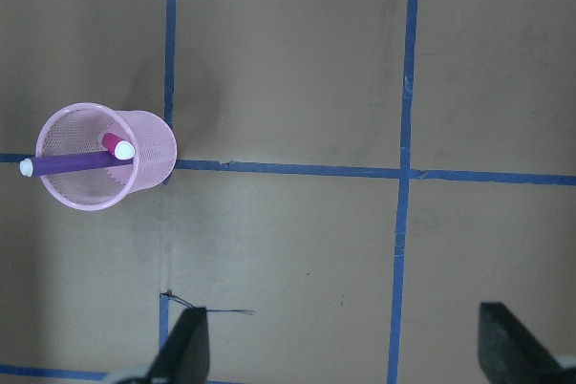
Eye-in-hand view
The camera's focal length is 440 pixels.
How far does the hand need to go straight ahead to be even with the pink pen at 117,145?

About 7.5 inches.

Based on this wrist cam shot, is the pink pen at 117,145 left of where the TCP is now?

Yes.

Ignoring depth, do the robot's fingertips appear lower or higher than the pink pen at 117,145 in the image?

Lower.

